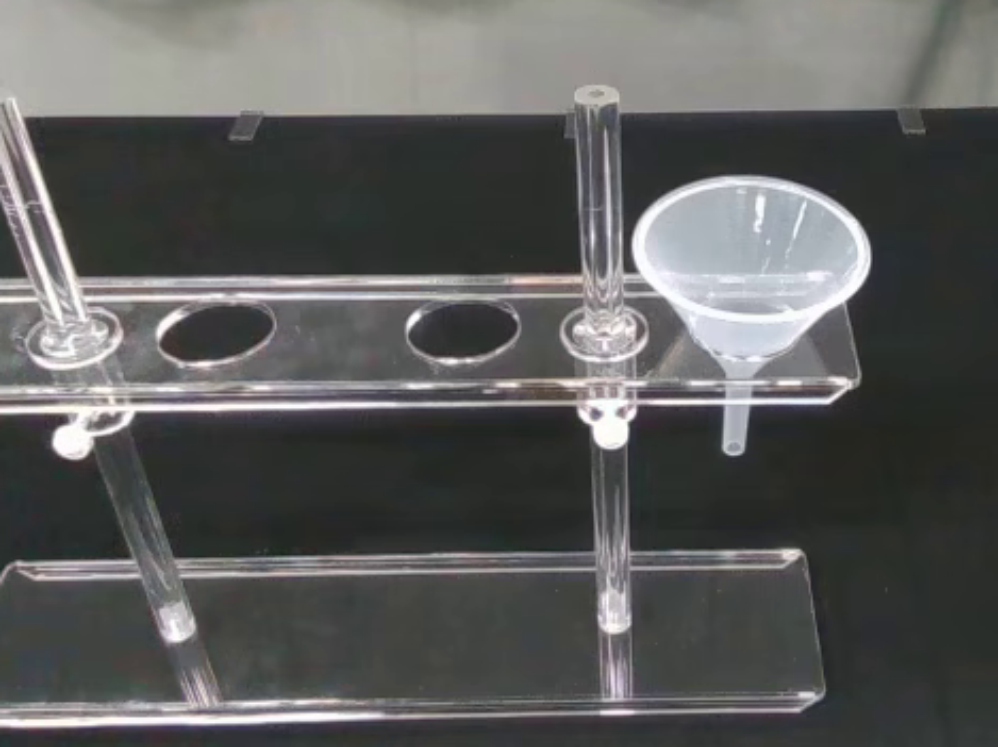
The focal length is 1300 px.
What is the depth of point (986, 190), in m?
0.965
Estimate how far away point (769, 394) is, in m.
0.493
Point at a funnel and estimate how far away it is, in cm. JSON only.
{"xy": [754, 256], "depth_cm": 52.4}
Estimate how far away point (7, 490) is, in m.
0.710
